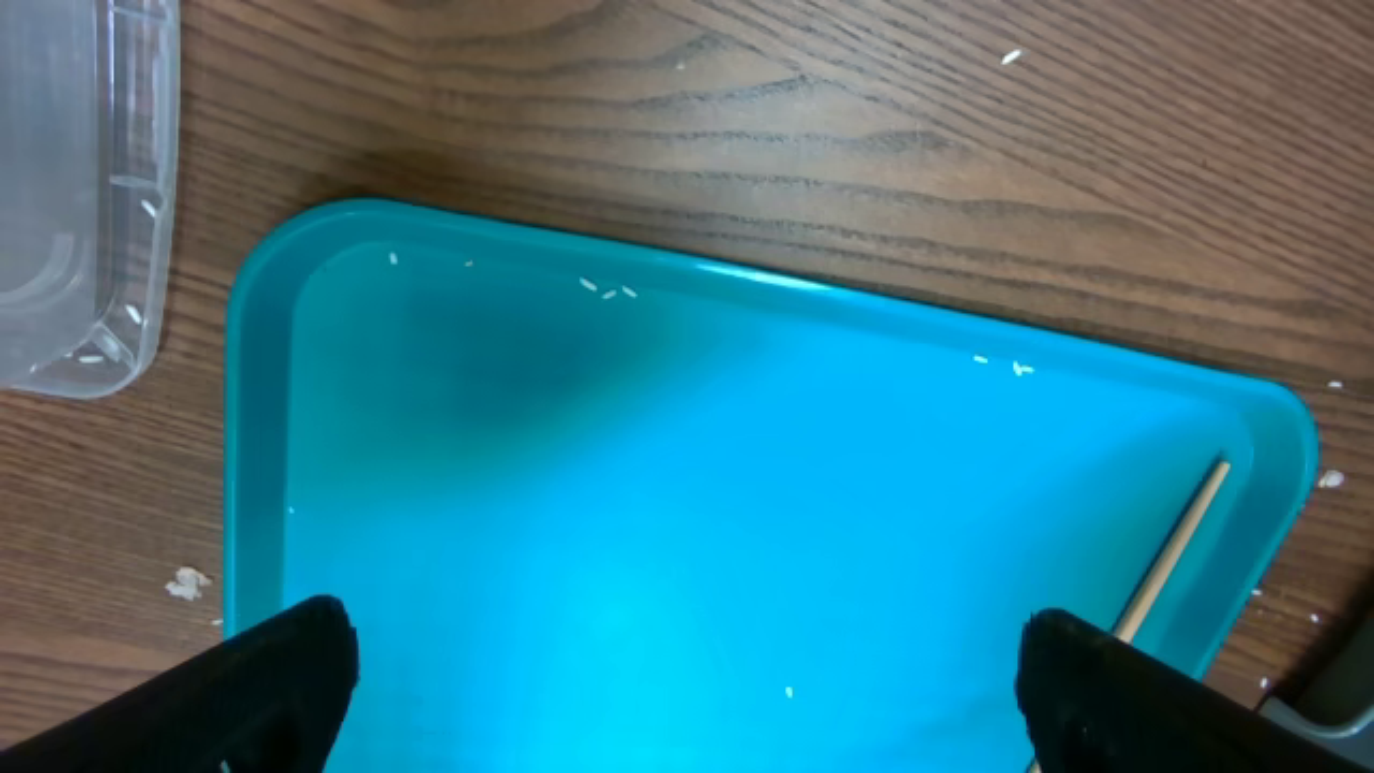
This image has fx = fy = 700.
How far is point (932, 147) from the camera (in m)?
0.23
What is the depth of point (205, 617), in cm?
27.0
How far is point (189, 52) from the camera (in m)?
0.20
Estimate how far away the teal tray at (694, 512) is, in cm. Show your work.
Actual size ≈ 41.8 cm
Edge pixels: (226, 487), (1308, 487)
Size in pixels = 1308 - 226 = 1082 px
Depth = focal length · actual size / size in pixels = 700 · 41.8 / 1082 = 27.0 cm
